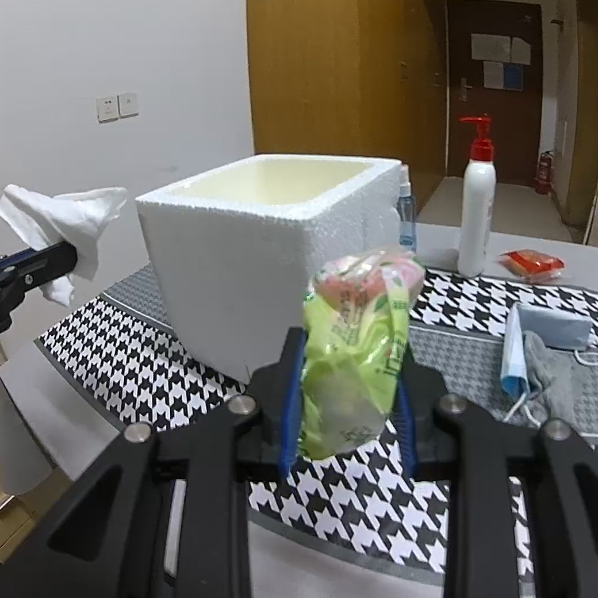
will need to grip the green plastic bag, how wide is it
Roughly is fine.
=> 1 in
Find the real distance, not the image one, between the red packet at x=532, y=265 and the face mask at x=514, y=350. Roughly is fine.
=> 8 in
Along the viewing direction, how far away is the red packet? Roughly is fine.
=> 16 in
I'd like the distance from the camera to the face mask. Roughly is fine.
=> 10 in
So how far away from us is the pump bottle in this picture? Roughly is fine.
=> 16 in
